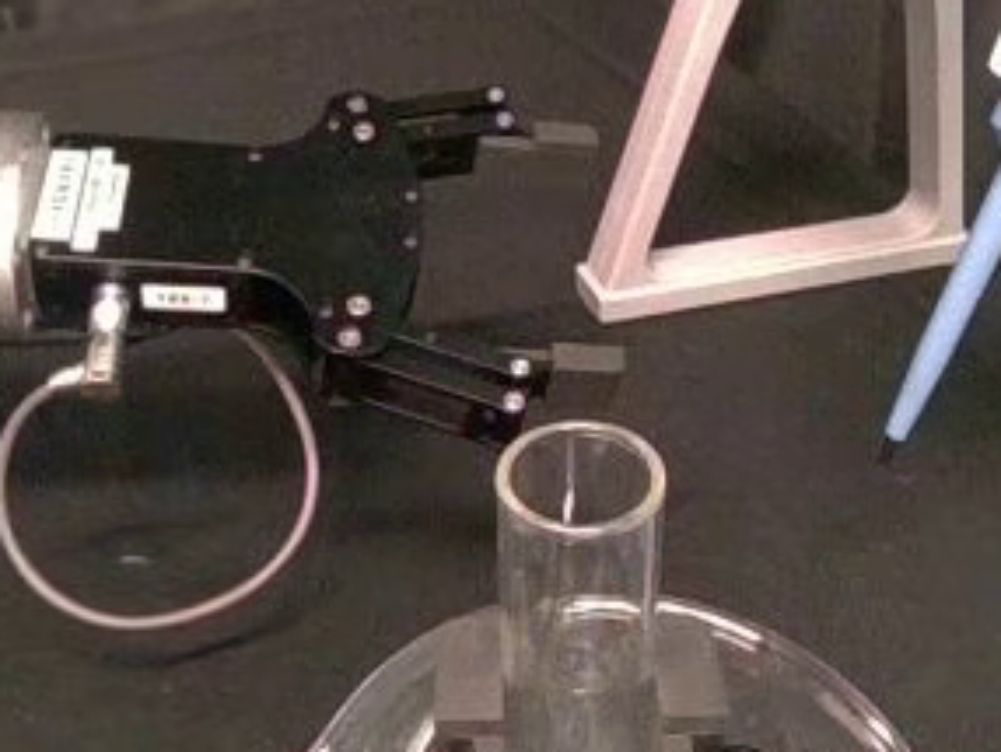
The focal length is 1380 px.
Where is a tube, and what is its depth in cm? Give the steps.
Pixel: (579, 480)
Edges: (505, 682), (652, 682)
Apparent size = 652 - 505 = 147 px
Real size ≈ 1.5 cm
Depth = focal length × real size / apparent size = 1380 × 1.5 / 147 = 14.1 cm
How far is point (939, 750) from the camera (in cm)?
36.3
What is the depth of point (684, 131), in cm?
49.4
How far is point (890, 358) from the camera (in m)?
0.506
